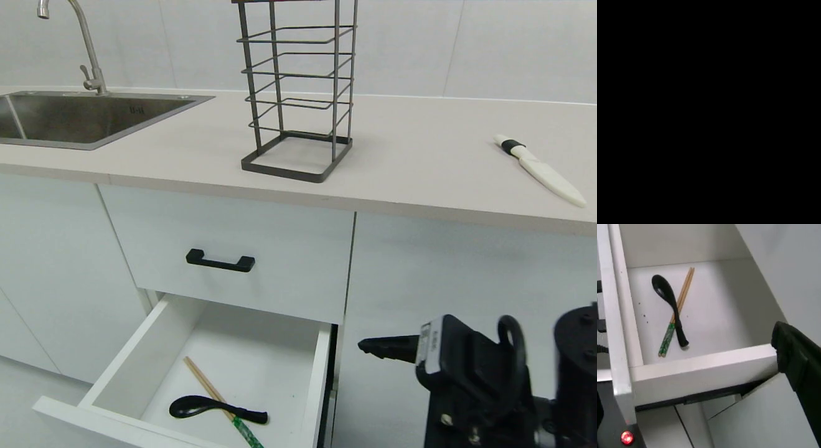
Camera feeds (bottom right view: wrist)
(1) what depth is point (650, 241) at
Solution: 0.448 m
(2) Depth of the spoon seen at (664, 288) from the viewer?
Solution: 0.473 m
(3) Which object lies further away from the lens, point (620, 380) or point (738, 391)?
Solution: point (738, 391)
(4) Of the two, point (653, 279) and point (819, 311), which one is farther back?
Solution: point (653, 279)
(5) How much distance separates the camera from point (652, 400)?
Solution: 0.333 m
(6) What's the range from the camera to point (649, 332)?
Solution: 0.437 m
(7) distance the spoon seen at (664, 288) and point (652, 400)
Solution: 0.240 m
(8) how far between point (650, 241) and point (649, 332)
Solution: 0.184 m
